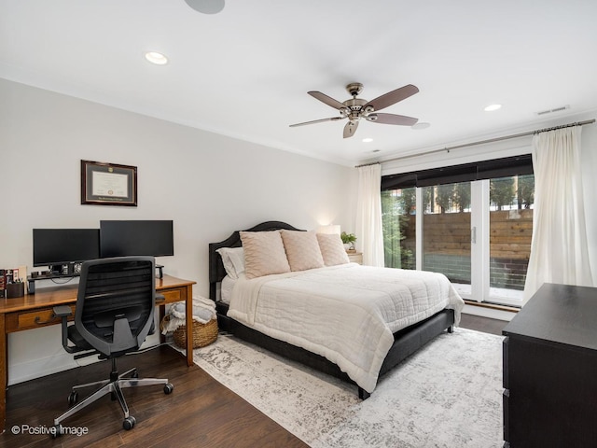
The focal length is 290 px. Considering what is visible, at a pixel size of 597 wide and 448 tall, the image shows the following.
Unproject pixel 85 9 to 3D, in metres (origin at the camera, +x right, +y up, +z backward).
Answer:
(-1.26, 1.26, -1.71)

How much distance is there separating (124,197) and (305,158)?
283 cm

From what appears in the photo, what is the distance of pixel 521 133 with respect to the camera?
147 inches

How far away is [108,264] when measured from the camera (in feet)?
6.31

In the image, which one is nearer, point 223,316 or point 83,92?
point 83,92

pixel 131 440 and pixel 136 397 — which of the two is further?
pixel 136 397

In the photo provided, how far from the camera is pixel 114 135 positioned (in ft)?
9.51

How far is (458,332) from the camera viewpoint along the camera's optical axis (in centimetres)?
343

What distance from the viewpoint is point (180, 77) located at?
2.48m

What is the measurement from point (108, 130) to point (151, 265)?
1.64 m

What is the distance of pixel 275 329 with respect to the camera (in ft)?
8.80

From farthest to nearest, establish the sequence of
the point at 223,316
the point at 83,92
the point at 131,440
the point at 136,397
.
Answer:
the point at 223,316 → the point at 83,92 → the point at 136,397 → the point at 131,440

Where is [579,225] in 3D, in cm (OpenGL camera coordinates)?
(317, -2, -327)

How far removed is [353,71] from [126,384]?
2.92 metres

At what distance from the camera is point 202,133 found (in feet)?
11.8

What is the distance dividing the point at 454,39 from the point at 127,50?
7.61ft

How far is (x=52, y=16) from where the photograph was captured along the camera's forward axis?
1762mm

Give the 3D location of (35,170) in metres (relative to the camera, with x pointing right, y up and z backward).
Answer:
(-2.24, 0.46, -2.47)

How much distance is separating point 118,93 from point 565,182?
16.1 ft

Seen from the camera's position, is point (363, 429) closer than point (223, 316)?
Yes

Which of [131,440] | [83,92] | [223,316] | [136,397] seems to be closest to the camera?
[131,440]

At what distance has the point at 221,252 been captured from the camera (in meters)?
3.48

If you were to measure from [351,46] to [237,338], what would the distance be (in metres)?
3.01
